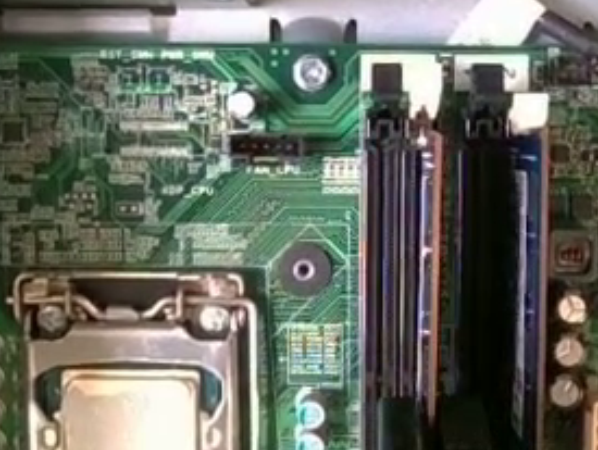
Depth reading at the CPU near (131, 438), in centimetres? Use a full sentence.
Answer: The CPU near (131, 438) sits 19.4 cm from the camera.
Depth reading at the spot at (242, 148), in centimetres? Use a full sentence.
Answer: The spot at (242, 148) sits 18.9 cm from the camera.
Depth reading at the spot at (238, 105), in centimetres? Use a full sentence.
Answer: The spot at (238, 105) sits 18.6 cm from the camera.
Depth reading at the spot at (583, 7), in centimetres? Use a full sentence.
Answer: The spot at (583, 7) sits 19.2 cm from the camera.
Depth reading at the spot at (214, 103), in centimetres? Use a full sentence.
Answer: The spot at (214, 103) sits 19.0 cm from the camera.
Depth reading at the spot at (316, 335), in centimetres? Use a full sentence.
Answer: The spot at (316, 335) sits 19.4 cm from the camera.
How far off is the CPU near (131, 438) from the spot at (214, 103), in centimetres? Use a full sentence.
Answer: The vector from the spot at (214, 103) to the CPU near (131, 438) has a length of 7.6 cm.
